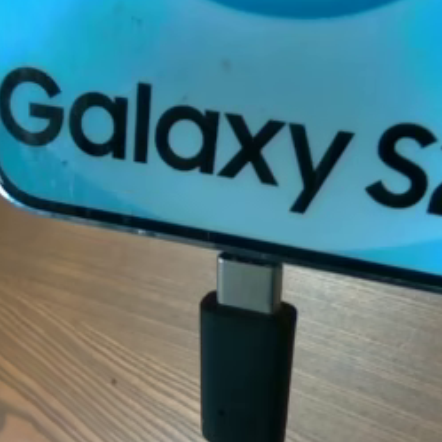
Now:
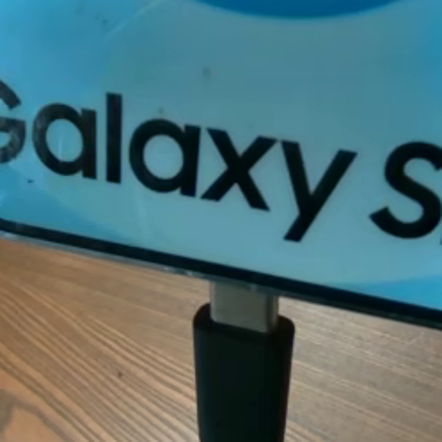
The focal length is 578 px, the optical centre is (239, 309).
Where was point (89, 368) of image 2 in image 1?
[83, 375]
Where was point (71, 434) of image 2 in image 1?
[65, 440]
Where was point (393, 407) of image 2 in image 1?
[382, 411]
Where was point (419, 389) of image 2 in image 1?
[407, 394]
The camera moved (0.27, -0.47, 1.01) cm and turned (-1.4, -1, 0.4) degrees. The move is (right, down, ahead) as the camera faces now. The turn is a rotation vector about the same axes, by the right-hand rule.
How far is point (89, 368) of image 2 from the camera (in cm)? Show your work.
Same point in image 1: (83, 375)
Lens distortion: small
Without the rotation = (83, 375) rotated by (1.4, 1, -0.4) degrees = (95, 362)
Shift in x = 95 - 89 = 6 px, too small to triangulate
Estimated depth: about 50.5 cm
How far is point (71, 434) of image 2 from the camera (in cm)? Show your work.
Same point in image 1: (65, 440)
Lens distortion: small
Without the rotation = (65, 440) rotated by (1.4, 1, -0.4) degrees = (78, 426)
Shift in y = 426 - 434 = -8 px, too small to triangulate
Estimated depth: about 50.8 cm
